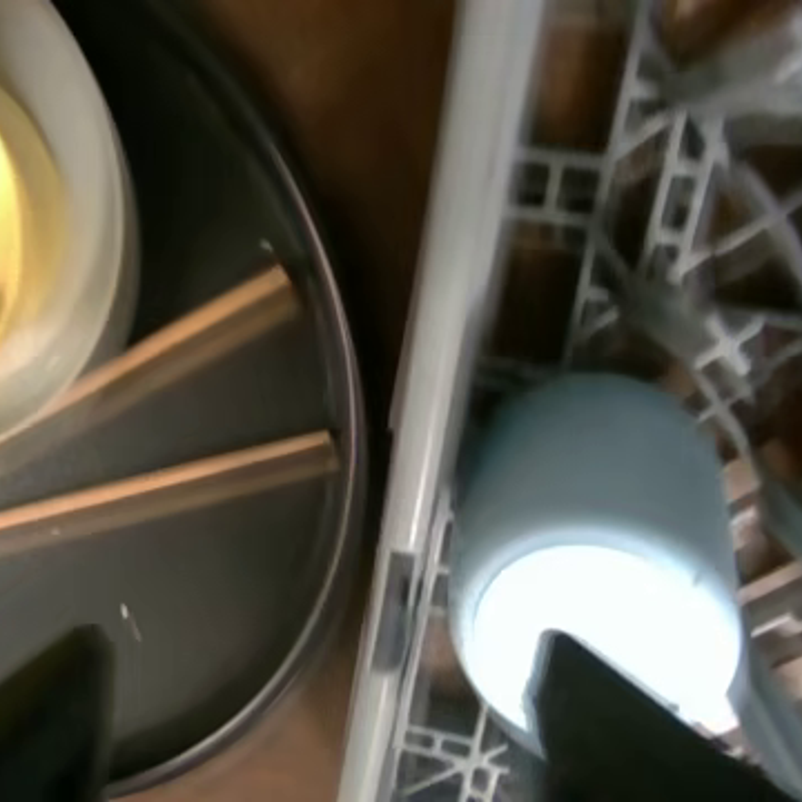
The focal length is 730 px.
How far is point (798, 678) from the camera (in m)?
0.243
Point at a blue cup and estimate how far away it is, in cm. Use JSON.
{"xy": [589, 555], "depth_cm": 13.9}
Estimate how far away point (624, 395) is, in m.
0.185
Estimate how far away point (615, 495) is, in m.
0.145
